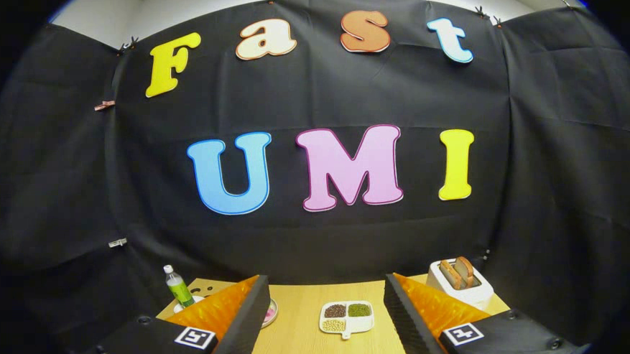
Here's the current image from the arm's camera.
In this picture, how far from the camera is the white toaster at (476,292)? ~37.7 centimetres
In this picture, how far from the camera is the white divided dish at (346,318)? ~56.0 centimetres
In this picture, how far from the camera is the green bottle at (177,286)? ~59.2 centimetres
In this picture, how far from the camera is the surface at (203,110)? ~79.0 centimetres
